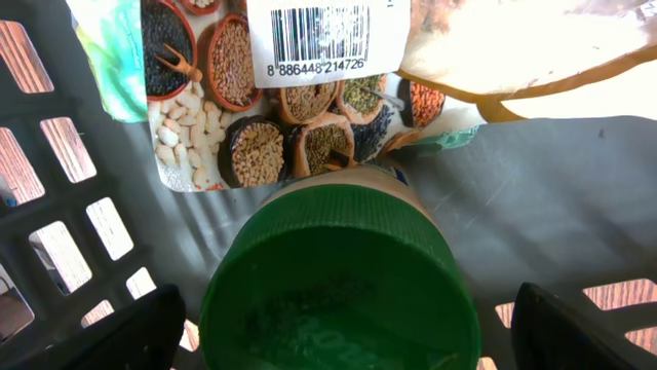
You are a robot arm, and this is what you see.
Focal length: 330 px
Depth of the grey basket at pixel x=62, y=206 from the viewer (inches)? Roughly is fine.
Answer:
5in
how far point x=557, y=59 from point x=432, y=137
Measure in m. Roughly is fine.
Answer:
0.04m
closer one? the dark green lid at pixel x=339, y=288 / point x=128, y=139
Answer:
The dark green lid at pixel x=339, y=288
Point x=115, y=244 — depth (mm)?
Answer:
140mm
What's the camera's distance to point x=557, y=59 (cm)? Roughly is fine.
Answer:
10cm
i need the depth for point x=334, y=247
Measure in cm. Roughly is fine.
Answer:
7cm
